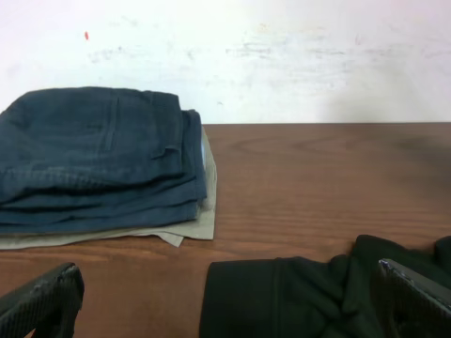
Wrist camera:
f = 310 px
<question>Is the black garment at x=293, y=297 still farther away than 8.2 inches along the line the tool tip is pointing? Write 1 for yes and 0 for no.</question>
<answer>0</answer>
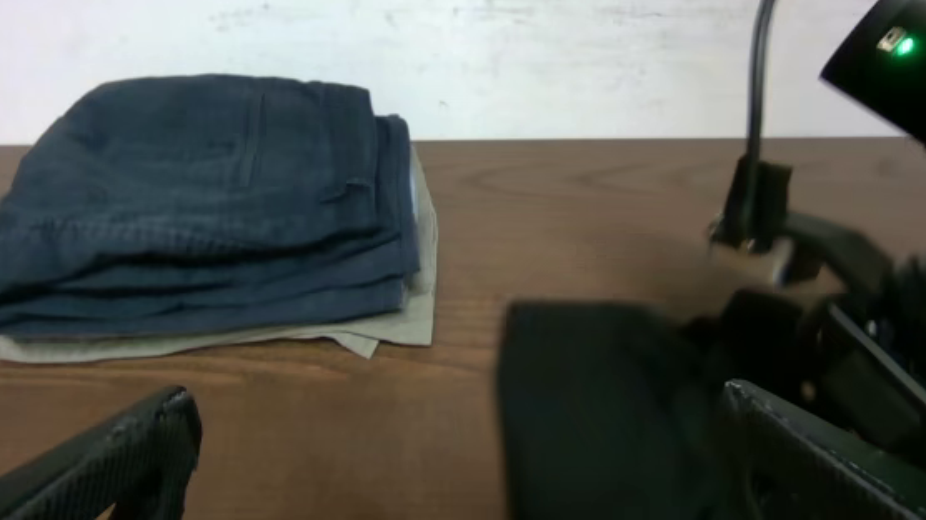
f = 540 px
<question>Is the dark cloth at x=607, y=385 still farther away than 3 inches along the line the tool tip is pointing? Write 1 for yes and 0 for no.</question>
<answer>1</answer>
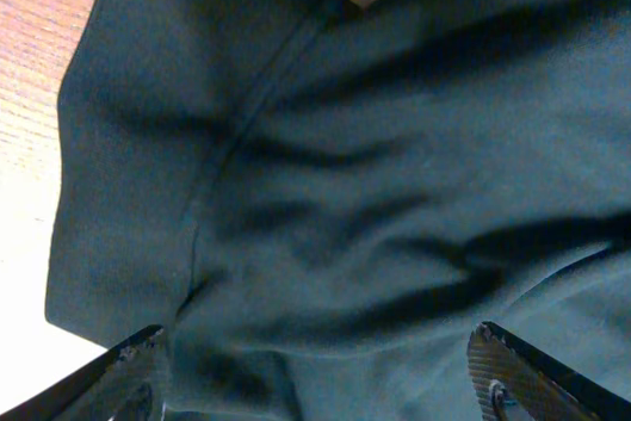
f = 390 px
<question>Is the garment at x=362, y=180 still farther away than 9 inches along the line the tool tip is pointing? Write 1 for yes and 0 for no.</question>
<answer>0</answer>
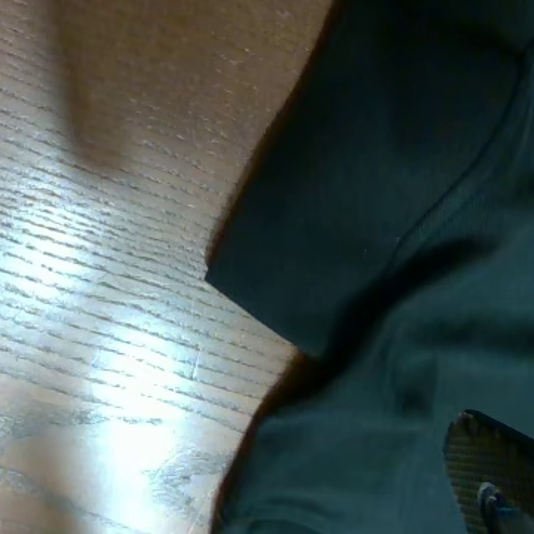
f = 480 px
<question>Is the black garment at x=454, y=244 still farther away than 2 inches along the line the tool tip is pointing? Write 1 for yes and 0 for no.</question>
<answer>1</answer>
